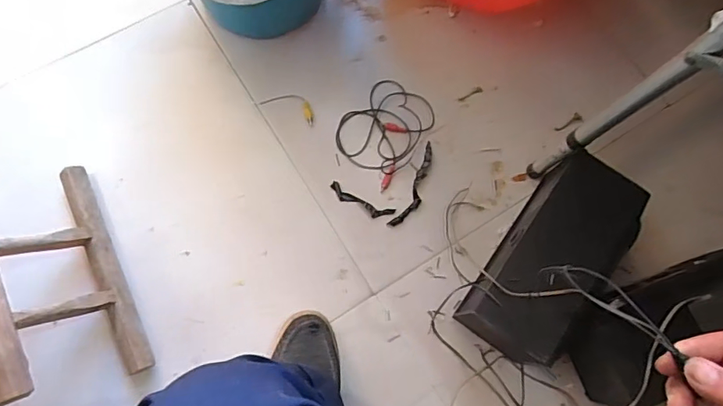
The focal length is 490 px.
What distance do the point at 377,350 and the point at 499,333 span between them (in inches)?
6.84

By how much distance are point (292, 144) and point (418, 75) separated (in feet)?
0.814

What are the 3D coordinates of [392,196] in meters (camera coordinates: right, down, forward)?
(0.048, -0.010, 0.771)

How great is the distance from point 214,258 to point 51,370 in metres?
0.258

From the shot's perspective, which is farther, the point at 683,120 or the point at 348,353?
the point at 683,120

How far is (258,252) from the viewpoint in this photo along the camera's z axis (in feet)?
2.467

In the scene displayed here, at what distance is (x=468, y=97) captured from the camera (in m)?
0.836

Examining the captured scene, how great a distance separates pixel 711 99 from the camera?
0.757 m

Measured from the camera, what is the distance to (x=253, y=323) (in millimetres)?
721

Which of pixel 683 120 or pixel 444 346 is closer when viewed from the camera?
pixel 444 346

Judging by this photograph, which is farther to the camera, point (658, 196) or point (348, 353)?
point (658, 196)

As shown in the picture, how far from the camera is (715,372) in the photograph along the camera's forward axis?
28.9 centimetres

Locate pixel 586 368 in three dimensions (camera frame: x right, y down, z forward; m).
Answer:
(0.311, 0.228, 0.683)

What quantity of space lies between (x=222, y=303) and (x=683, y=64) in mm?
629

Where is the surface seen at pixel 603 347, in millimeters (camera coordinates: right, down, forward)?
(316, 188, 644)

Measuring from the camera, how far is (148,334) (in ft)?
2.284

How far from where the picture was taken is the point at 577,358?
695 mm

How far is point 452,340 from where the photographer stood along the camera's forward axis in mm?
701

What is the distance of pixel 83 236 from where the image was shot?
68.5 centimetres

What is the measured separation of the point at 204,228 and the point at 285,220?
121 mm

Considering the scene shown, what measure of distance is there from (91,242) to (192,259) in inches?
5.38
